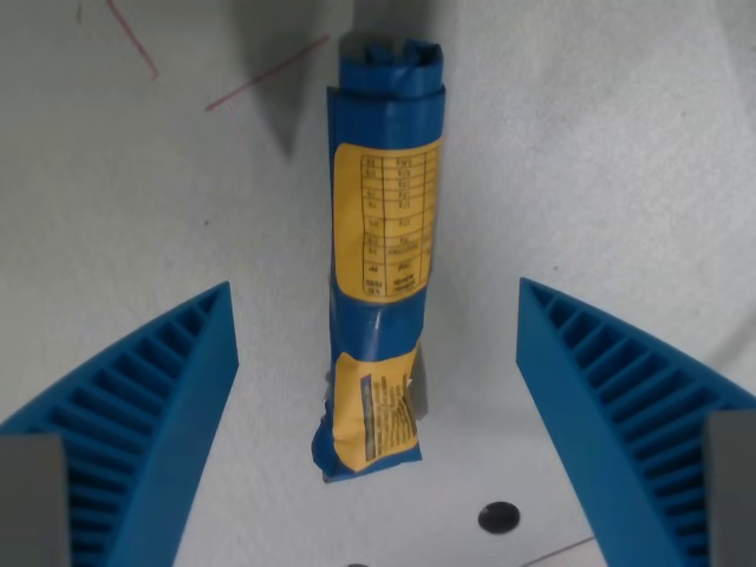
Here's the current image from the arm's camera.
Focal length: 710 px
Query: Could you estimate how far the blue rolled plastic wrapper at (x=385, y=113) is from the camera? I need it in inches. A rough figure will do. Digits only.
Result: 8
